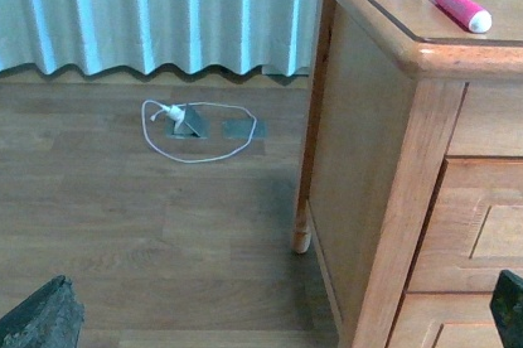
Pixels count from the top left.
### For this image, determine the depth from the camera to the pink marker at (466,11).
36.5 centimetres.

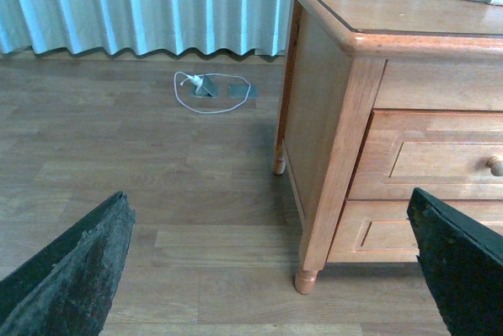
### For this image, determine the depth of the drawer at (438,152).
43.7 centimetres.

